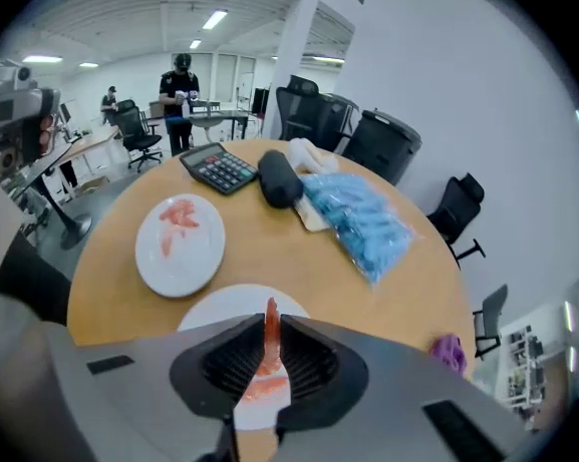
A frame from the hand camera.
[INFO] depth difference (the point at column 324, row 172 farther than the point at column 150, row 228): 22.7 cm
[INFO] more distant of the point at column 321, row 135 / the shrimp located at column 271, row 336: the point at column 321, row 135
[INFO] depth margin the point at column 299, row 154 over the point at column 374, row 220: 8.7 cm
